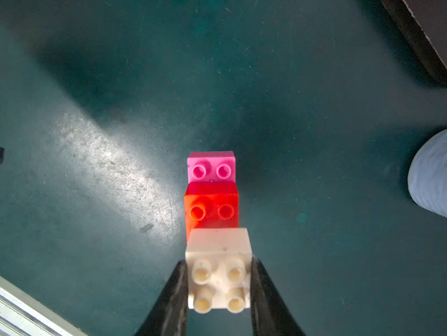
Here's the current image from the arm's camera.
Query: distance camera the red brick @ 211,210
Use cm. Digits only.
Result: 10.8
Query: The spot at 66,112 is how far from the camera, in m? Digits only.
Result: 0.197
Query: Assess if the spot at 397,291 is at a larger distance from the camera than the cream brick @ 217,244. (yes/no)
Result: Yes.
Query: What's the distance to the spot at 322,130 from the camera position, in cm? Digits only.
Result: 23.0
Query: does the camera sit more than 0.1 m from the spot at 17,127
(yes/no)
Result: Yes.
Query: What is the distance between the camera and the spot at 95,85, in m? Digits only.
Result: 0.194
